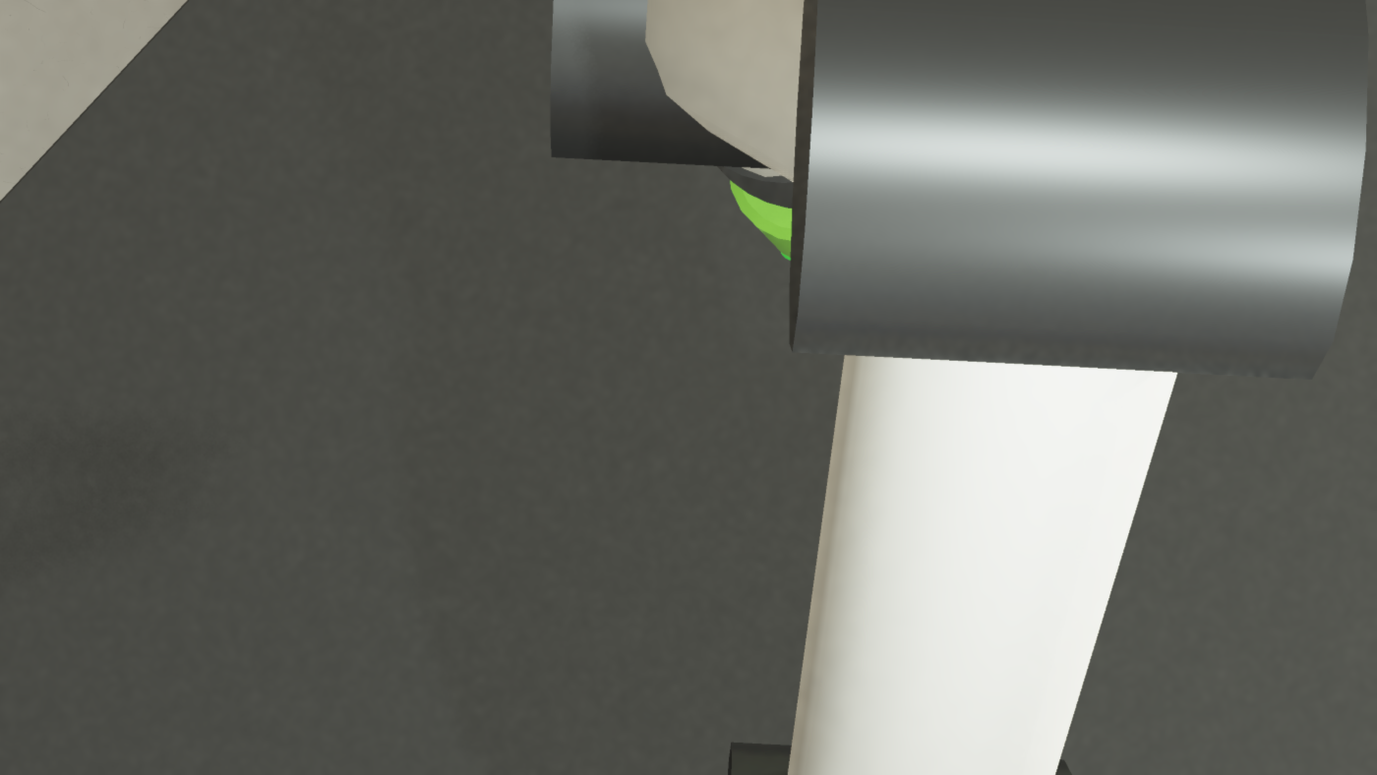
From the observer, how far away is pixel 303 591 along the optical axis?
1276mm

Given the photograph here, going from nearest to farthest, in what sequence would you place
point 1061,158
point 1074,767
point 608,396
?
point 1061,158, point 1074,767, point 608,396

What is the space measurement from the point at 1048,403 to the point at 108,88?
80.0 centimetres

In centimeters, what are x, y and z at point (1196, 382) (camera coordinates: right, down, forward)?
(20.1, -0.2, 134.2)

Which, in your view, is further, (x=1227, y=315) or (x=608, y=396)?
(x=608, y=396)

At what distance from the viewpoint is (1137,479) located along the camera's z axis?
29.01 inches

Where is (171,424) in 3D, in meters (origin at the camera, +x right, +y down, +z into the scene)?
(-0.200, 0.014, 1.316)

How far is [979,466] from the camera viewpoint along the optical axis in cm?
70.5

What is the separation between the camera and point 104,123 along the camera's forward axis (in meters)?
1.40

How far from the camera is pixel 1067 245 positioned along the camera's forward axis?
2.029ft

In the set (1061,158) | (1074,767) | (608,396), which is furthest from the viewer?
(608,396)

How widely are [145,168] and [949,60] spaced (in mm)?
816

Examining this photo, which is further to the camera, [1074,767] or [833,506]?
[1074,767]

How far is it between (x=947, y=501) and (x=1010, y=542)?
20 millimetres

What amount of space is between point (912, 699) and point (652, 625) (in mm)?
471

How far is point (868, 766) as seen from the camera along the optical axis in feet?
2.79

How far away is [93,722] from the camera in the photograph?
1243mm

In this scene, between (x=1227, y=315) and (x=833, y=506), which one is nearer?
(x=1227, y=315)

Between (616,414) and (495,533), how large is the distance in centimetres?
7.1

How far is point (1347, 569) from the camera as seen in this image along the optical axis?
4.253 ft

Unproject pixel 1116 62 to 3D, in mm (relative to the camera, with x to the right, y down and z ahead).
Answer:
(77, -59, 614)

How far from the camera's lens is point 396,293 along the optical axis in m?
1.35

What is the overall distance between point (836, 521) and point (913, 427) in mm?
78
